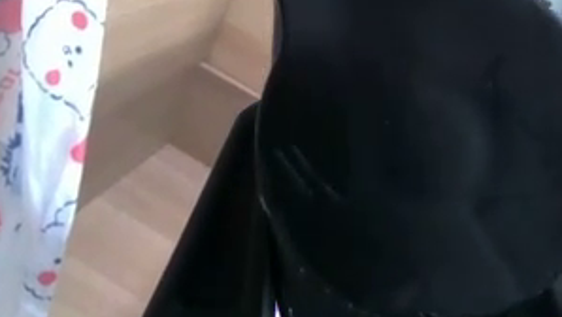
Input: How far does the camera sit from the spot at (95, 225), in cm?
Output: 71
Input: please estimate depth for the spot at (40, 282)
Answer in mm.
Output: 466
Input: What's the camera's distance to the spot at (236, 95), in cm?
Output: 84
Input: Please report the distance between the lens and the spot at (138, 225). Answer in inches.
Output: 29
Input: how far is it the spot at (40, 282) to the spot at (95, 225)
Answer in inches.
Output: 10
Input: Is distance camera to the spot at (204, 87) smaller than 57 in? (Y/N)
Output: Y
